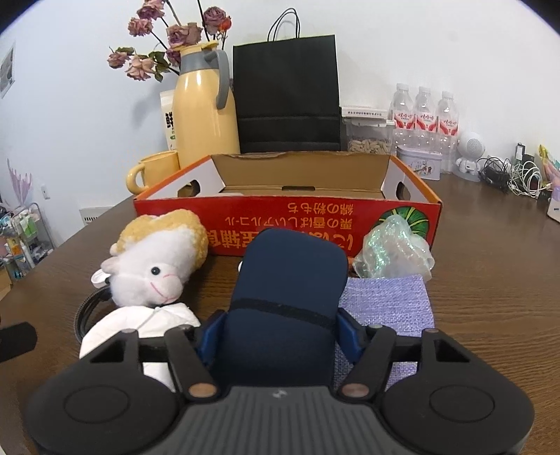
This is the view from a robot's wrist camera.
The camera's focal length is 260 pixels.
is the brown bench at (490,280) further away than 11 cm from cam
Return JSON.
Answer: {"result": true}
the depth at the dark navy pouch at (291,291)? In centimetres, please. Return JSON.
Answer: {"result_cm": 13}
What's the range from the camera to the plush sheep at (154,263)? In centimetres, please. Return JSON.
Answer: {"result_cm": 17}
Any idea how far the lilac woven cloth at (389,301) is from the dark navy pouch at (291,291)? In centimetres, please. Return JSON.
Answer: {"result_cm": 9}
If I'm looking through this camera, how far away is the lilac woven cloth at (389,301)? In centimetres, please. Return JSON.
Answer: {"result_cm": 17}
